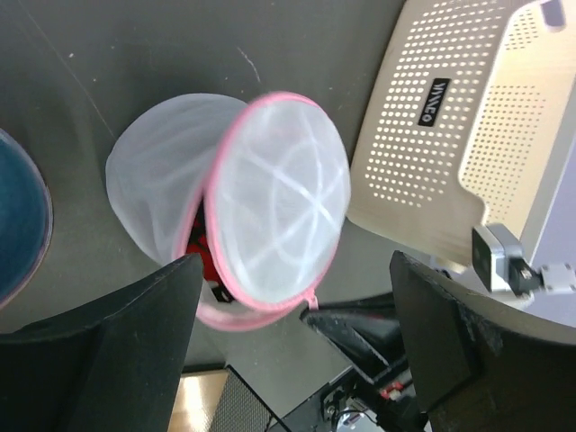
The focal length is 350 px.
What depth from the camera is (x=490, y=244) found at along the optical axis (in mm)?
260

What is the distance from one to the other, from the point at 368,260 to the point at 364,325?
1.015ft

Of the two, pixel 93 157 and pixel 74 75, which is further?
pixel 93 157

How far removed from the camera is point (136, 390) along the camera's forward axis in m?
0.089

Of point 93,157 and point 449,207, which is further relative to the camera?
point 449,207

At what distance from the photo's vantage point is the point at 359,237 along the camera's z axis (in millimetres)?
555

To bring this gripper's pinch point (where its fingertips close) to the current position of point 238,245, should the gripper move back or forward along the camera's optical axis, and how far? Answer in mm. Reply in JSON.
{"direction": "forward", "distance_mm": 49}

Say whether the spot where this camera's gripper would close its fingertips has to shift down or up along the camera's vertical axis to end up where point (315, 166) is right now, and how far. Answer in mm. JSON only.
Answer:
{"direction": "up", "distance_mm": 52}

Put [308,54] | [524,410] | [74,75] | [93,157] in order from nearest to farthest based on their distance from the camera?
1. [524,410]
2. [74,75]
3. [93,157]
4. [308,54]

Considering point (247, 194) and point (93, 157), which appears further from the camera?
point (93, 157)

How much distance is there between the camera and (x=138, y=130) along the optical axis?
0.281 m

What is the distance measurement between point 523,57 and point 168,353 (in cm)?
67.8

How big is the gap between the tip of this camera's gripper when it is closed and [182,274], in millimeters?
47

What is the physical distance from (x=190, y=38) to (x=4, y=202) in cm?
19.4

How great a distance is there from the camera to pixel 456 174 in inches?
14.76

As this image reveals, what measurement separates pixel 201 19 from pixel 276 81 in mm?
99

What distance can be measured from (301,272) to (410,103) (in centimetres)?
28.4

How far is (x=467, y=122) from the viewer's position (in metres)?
0.377

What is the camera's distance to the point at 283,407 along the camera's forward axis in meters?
0.538

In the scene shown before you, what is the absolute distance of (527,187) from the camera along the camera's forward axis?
0.551 meters

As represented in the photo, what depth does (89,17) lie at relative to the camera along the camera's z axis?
25.5 cm

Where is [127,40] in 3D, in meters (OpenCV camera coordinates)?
(-0.130, -0.139, 0.274)

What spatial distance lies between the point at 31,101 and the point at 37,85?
12 millimetres

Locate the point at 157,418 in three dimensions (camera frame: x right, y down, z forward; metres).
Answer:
(-0.040, 0.059, 0.103)

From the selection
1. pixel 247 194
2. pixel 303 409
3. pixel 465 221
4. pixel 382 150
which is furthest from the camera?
pixel 303 409

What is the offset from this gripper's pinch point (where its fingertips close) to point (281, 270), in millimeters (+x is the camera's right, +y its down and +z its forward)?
(-8, 17, 84)

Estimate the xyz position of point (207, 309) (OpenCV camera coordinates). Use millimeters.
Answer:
(-56, 61, 232)
